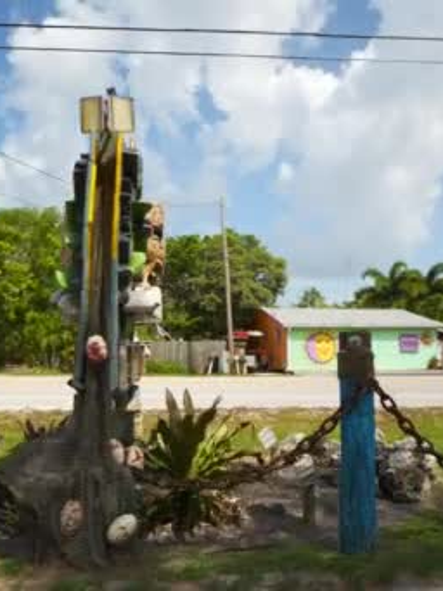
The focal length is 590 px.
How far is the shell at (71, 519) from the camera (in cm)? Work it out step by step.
Opposite edges: (72, 499), (70, 535)
Actual size ~ 22.5 cm
Apparent size = sqrt((72 - 70)**2 + (535 - 499)**2) = 36 px
Distance = focal length * actual size / apparent size = 590 * 22.5 / 36 = 368.8 cm
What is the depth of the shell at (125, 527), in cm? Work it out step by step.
Opposite edges: (107, 529), (139, 529)
Actual size ~ 19.8 cm
Apparent size = 139 - 107 = 32 px
Distance = focal length * actual size / apparent size = 590 * 19.8 / 32 = 365.1 cm
